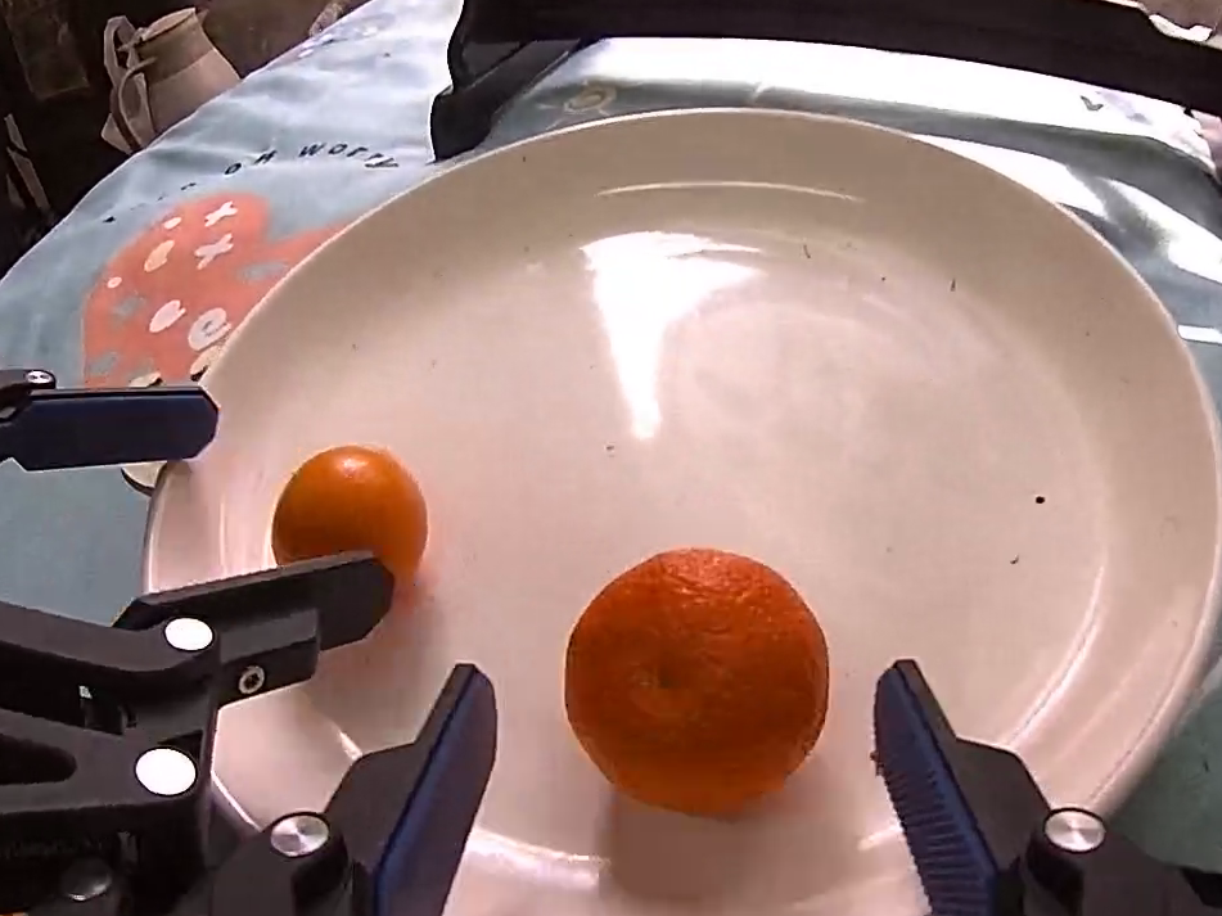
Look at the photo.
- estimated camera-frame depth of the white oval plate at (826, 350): 21.0 centimetres
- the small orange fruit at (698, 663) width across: 4.2 centimetres
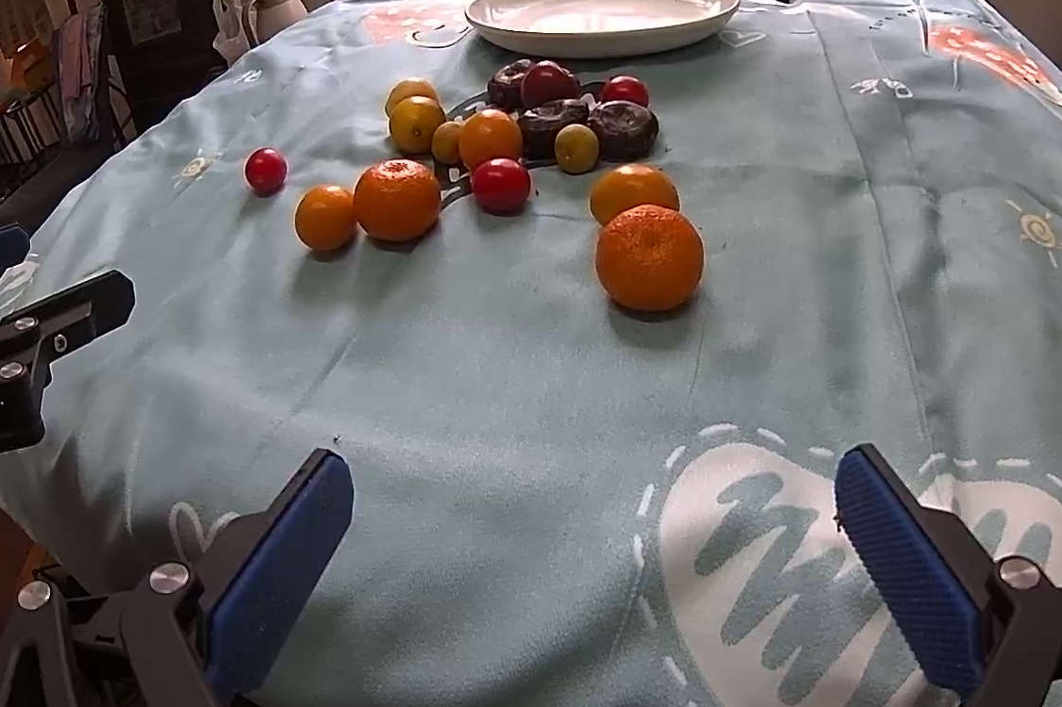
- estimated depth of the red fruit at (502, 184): 29.5 centimetres
